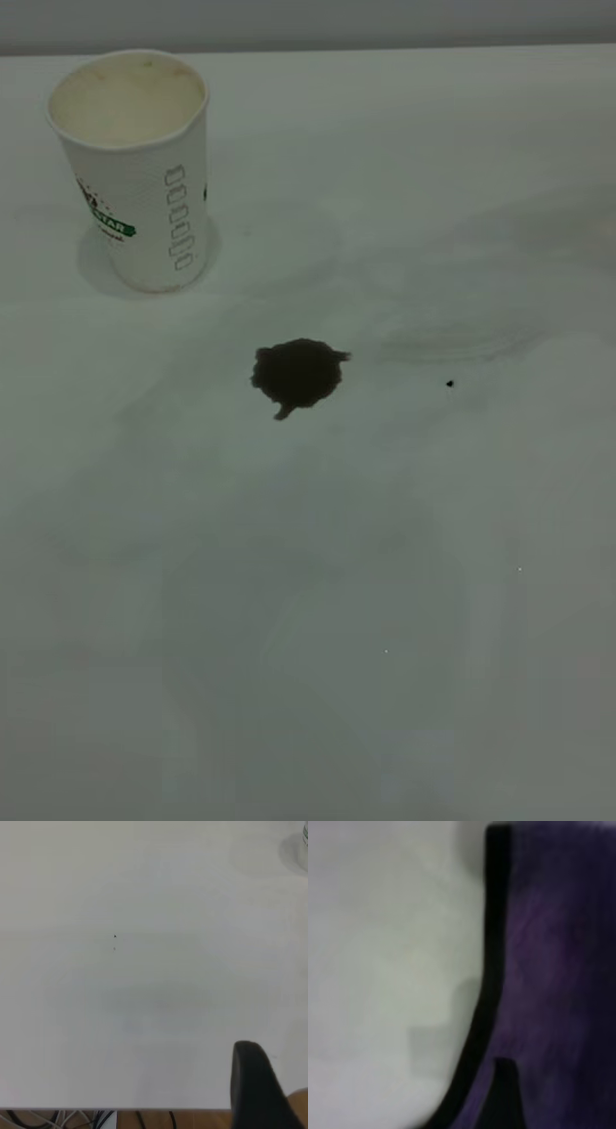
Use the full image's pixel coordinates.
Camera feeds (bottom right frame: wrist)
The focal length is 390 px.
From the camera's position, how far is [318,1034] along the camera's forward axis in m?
0.159

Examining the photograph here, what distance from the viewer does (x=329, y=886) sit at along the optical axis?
147 mm

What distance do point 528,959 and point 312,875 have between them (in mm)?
86

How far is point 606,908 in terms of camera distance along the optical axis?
136mm

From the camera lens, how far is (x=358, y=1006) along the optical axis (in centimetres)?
15.7

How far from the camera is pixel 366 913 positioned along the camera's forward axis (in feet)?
0.490

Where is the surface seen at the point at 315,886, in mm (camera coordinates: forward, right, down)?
(147, -55, -33)

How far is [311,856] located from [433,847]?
0.148ft

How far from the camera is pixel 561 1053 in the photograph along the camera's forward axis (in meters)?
0.149

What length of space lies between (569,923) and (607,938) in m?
0.014

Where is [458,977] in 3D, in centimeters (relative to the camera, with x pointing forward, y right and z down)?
(15.4, -0.1, 0.1)

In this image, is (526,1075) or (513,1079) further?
(526,1075)

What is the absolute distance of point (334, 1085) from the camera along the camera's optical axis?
0.536 feet

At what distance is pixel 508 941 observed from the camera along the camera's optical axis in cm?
14.5

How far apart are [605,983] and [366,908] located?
3.64 inches

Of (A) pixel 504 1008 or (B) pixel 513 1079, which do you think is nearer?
(B) pixel 513 1079
